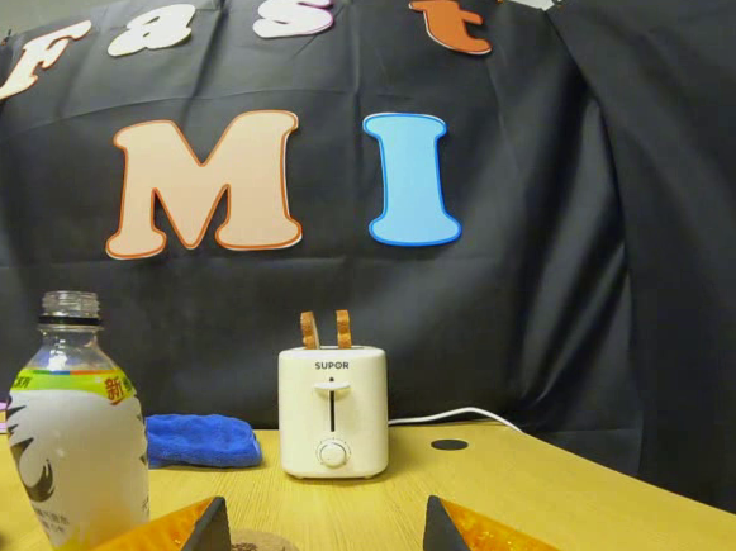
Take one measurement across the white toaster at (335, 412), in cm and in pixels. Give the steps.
Actual size ≈ 13.1 cm
Endpoints: (279, 412), (387, 412)
Size in the image = 387 − 279 = 108 px
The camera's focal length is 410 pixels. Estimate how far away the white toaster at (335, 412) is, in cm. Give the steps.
Distance from the camera = focal length × actual size ÷ size in the image = 410 × 13.1 ÷ 108 = 49.7 cm
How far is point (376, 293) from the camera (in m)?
0.755
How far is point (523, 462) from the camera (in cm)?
49.3
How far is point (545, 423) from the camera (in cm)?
75.9
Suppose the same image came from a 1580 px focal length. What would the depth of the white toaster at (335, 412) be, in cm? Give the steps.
Distance from the camera = focal length × actual size ÷ size in the image = 1580 × 13.1 ÷ 108 = 191.6 cm
